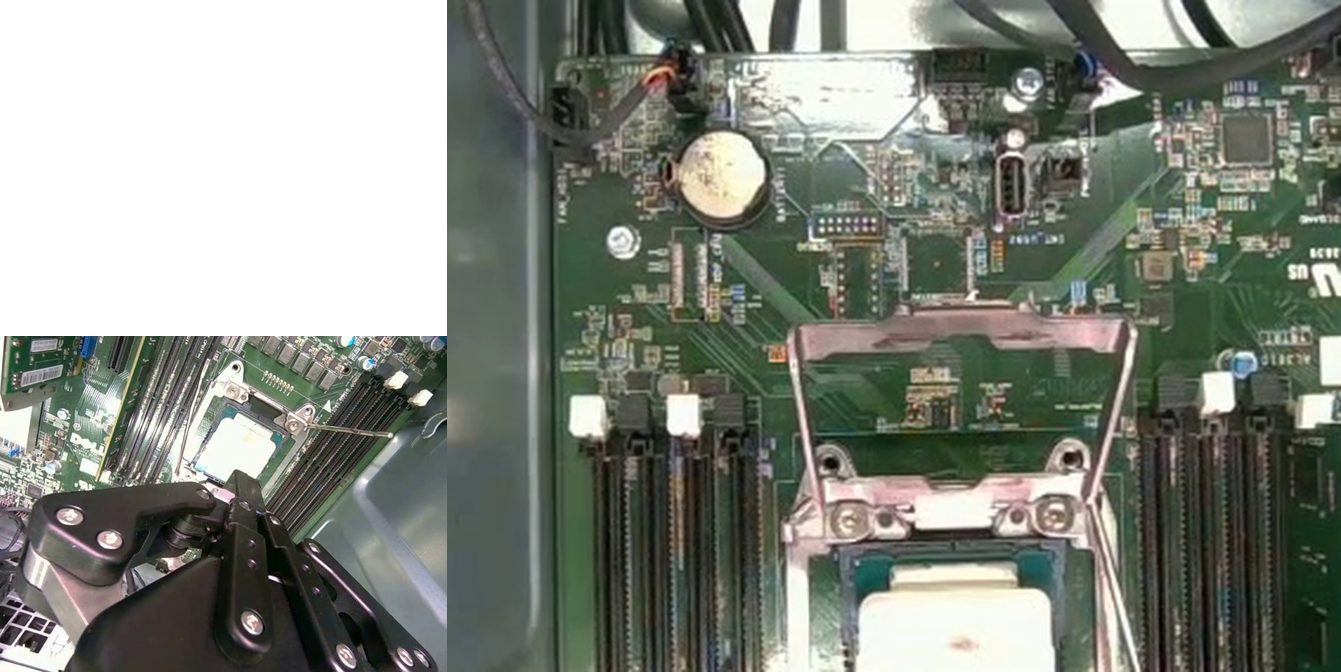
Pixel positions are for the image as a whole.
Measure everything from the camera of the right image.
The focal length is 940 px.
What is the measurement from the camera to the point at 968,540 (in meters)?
0.212

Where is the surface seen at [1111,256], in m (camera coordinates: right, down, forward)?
(0.051, -0.019, 0.221)

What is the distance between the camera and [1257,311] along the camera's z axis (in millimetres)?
219

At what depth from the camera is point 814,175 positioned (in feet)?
0.730

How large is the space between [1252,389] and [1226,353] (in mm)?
20

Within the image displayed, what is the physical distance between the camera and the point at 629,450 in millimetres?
212

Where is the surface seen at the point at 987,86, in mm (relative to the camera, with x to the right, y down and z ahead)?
(22, -59, 224)

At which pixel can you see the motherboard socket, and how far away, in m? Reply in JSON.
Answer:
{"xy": [826, 614], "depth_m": 0.213}

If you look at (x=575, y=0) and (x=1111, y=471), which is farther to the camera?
(x=575, y=0)

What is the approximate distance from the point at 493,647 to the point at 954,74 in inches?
6.27

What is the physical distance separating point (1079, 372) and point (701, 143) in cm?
10.2

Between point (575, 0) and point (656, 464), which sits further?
point (575, 0)

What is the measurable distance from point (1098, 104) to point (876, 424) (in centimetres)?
9.2

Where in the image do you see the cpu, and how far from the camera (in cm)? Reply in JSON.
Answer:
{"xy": [937, 651], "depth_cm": 20.4}

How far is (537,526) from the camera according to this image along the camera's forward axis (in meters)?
0.211

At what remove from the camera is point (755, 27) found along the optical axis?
24.1 centimetres

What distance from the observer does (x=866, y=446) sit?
8.58 inches

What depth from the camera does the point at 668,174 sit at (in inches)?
8.60
